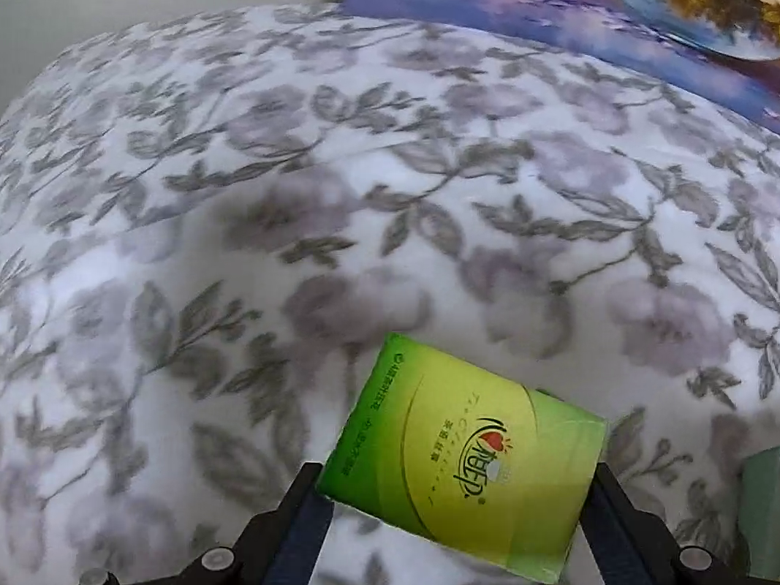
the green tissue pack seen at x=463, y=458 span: 62 mm
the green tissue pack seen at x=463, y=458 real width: 43 mm
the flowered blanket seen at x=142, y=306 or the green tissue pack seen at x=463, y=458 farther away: the flowered blanket
